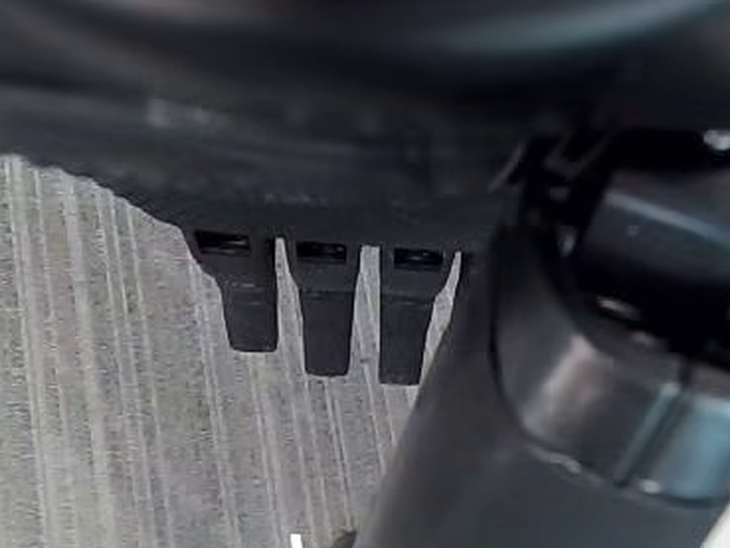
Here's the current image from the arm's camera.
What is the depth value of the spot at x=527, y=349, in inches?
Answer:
2.1
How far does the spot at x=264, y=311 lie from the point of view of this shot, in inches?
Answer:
5.8
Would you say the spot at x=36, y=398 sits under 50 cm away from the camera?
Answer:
Nope.
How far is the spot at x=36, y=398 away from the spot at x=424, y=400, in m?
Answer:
0.628
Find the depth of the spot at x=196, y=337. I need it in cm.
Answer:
62.2
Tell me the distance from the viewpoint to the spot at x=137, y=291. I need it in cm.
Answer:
63.4
